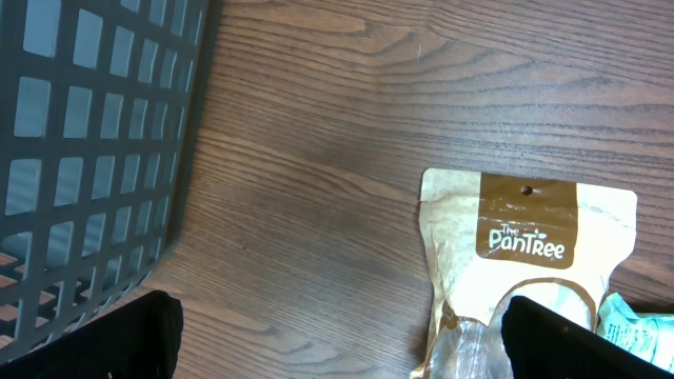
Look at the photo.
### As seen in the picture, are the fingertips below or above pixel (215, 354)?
Above.

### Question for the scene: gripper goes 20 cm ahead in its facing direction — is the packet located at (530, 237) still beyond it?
No.

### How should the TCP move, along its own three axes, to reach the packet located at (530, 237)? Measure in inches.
5.5 in to the right, 2.6 in down, 5.3 in forward.

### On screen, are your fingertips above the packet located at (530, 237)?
No.

